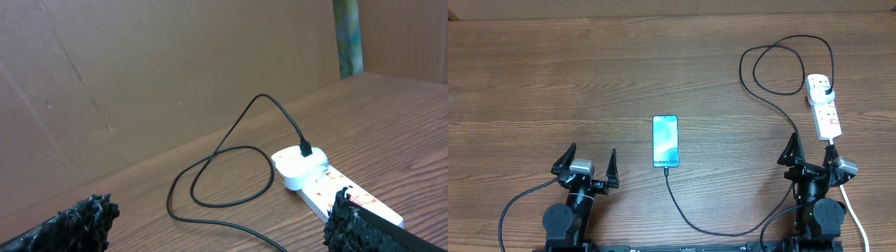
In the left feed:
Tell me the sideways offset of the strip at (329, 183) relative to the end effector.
Looks like 14.3 cm right.

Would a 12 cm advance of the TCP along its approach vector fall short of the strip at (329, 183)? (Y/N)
Y

